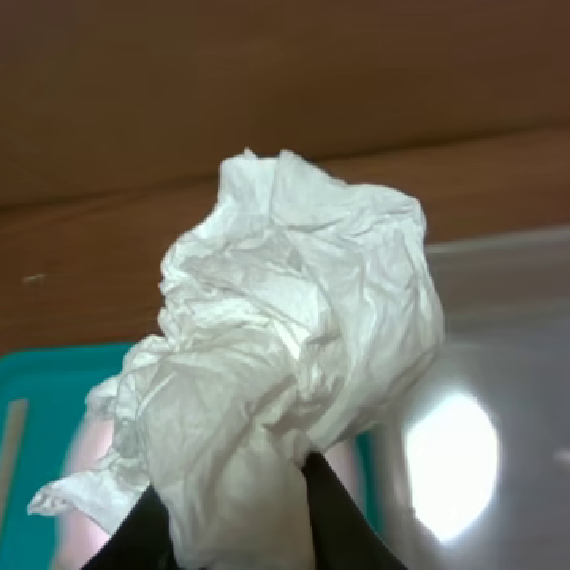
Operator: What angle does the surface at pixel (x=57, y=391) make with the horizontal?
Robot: 1°
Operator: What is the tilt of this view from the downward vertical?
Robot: 30°
